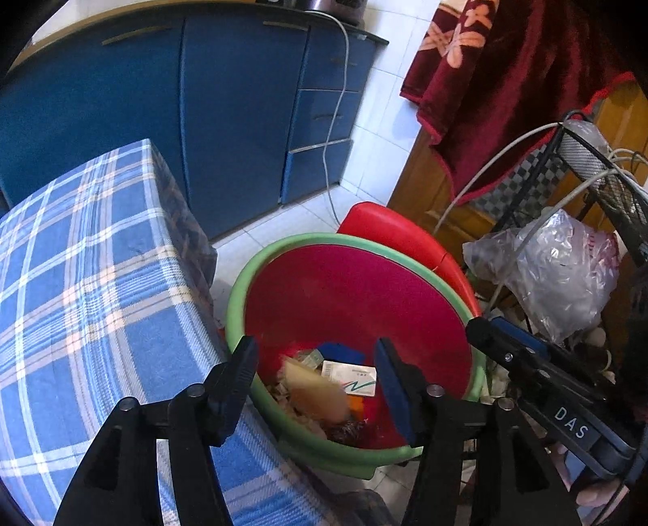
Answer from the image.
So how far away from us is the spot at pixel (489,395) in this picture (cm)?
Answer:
It's roughly 36.4 cm from the lens.
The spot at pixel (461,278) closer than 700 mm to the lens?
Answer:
Yes.
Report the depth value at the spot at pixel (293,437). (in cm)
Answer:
About 13.9 cm.
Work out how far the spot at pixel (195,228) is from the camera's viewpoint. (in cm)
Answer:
The spot at pixel (195,228) sits about 40.4 cm away.
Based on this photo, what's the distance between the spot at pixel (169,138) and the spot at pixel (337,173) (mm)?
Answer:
~850 mm
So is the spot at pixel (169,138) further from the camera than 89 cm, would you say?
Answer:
No.
